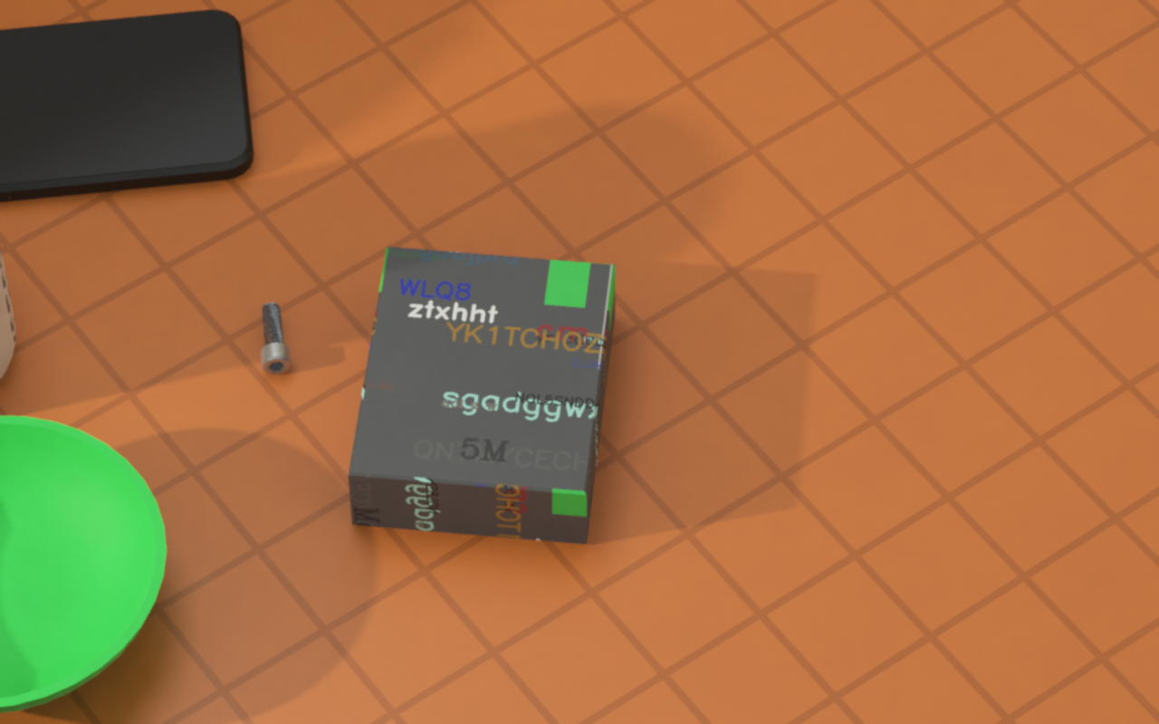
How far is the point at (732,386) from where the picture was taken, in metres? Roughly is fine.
1.3 m.
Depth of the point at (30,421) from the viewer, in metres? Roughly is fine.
1.2 m.
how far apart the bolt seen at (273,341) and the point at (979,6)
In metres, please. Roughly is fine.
0.3 m.
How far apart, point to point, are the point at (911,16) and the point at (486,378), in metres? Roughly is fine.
0.2 m.
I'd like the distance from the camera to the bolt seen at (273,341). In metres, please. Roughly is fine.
1.3 m.
